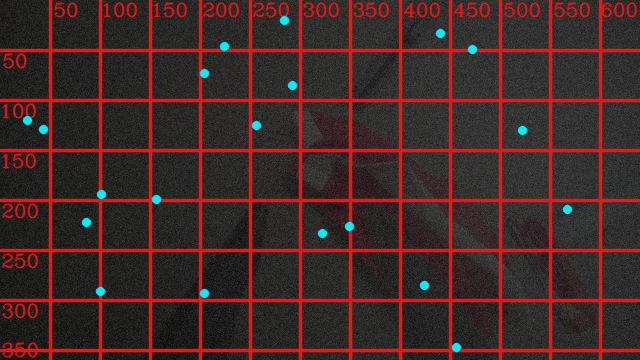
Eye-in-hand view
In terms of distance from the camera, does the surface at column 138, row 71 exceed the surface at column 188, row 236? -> yes
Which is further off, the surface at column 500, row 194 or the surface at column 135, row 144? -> the surface at column 500, row 194
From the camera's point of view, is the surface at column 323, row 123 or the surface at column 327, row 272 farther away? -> the surface at column 323, row 123
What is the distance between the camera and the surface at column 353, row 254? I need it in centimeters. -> 19.4 cm
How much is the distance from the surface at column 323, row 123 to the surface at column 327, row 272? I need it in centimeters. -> 14.3 cm
